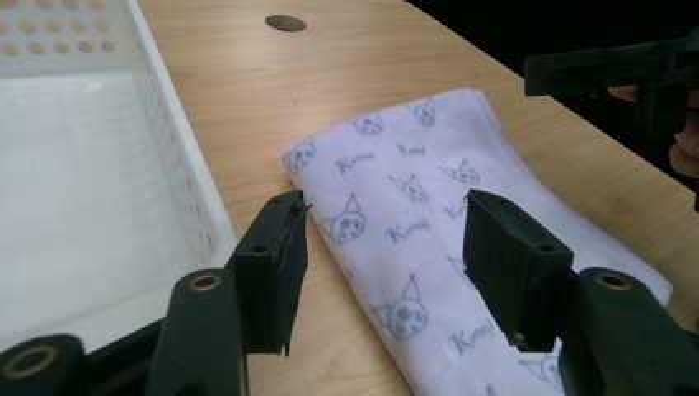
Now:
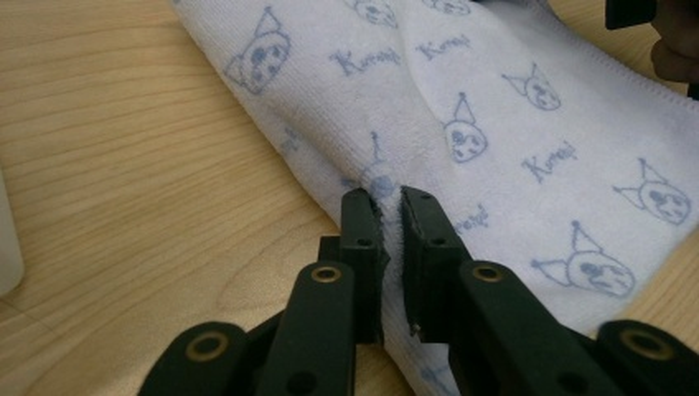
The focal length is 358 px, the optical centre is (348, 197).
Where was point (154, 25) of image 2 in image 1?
[273, 181]
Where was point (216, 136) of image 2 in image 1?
[317, 262]
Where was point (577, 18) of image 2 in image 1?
[557, 171]
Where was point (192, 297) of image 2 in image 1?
[312, 370]
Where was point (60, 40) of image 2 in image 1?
[220, 192]
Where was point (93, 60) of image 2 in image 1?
[240, 206]
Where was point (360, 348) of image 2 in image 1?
out of view
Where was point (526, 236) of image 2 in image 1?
hidden
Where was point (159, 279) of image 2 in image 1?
[292, 357]
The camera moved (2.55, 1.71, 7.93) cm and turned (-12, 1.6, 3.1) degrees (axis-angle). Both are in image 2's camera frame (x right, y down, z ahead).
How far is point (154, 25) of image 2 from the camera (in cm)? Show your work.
Match in image 1: (273, 181)
Lens distortion: small
Corrected for the turn = (273, 181) rotated by (12, -1.6, -3.1) degrees = (257, 108)
Parallax in x = 257 − 154 = 103 px
Pixels from centre = 257 − 348 = -91 px
Depth = (focal length × move right − pixels from centre × move ahead) / parallax = (358 × 2.55 − (-91) × 7.93) / 103 = (912.9 − (-721.63)) / 103 = 1634.53 / 103 = 15.9 cm
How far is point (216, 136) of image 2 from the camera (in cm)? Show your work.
Match in image 1: (317, 262)
Lens distortion: small
Corrected for the turn = (317, 262) rotated by (12, -1.6, -3.1) degrees = (309, 188)
Parallax in x = 309 − 216 = 93 px
Pixels from centre = 309 − 348 = -39 px
Depth = (focal length × move right − pixels from centre × move ahead) / parallax = (358 × 2.55 − (-39) × 7.93) / 93 = (912.9 − (-309.27)) / 93 = 1222.17 / 93 = 13.1 cm
